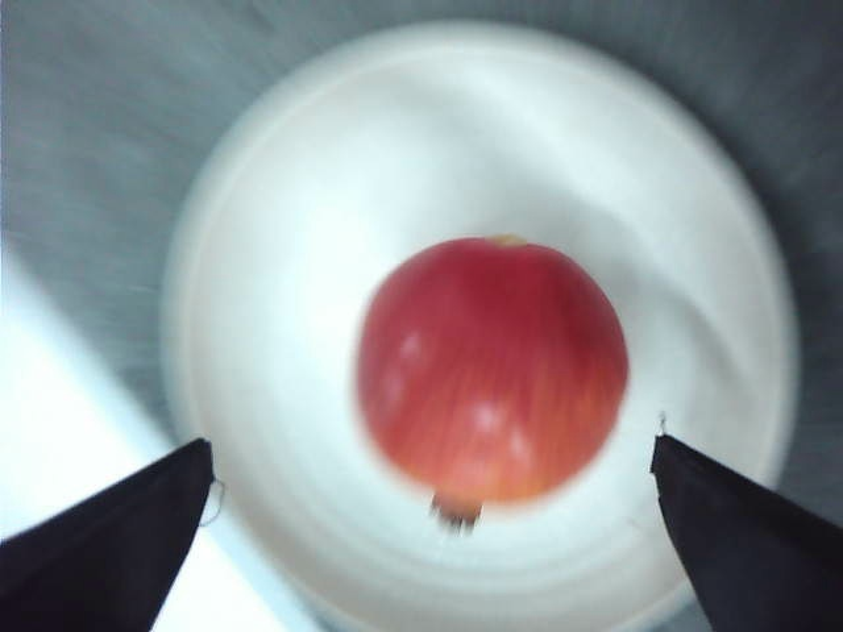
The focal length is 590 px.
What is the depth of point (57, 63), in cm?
23.4
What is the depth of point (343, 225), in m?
0.206
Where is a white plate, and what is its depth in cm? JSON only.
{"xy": [419, 137], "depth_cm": 19.4}
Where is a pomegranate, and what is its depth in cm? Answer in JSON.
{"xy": [493, 365], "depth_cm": 13.8}
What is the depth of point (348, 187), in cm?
20.1
